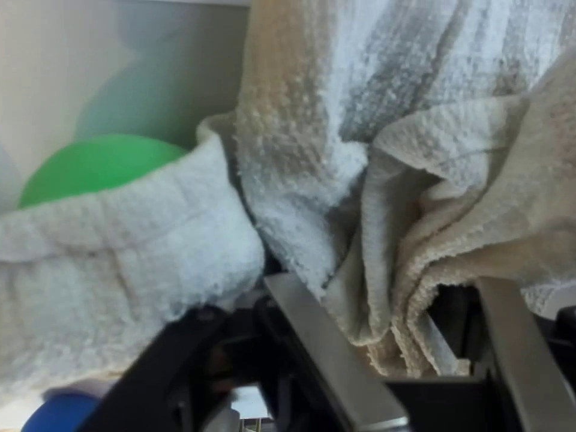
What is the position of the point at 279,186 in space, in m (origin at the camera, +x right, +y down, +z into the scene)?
(-0.002, -0.008, 0.119)

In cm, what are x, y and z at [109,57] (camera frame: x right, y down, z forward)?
(-4.8, -4.2, 11.8)

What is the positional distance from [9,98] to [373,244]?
112mm

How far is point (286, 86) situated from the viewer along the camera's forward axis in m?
0.105

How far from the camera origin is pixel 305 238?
129 millimetres

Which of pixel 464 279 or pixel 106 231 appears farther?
pixel 464 279

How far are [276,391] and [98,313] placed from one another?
4.9cm

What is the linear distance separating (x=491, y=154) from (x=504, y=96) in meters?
0.016

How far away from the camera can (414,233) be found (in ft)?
0.418

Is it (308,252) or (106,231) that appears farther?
(308,252)

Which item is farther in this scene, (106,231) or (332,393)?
(106,231)

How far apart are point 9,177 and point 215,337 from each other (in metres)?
0.095

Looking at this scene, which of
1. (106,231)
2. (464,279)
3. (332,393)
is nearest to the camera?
(332,393)

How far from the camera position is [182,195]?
10.6 centimetres

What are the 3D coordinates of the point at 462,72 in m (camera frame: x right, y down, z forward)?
(0.044, -0.036, 0.112)

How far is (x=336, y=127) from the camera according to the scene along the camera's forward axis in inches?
4.43

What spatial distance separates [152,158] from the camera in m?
0.115

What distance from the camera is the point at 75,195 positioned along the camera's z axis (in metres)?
0.101

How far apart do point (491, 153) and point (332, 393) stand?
7.4 cm

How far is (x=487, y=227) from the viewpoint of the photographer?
0.378ft

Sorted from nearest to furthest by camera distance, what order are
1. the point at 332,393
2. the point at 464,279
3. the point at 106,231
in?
the point at 332,393 → the point at 106,231 → the point at 464,279

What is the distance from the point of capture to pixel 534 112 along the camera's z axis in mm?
111
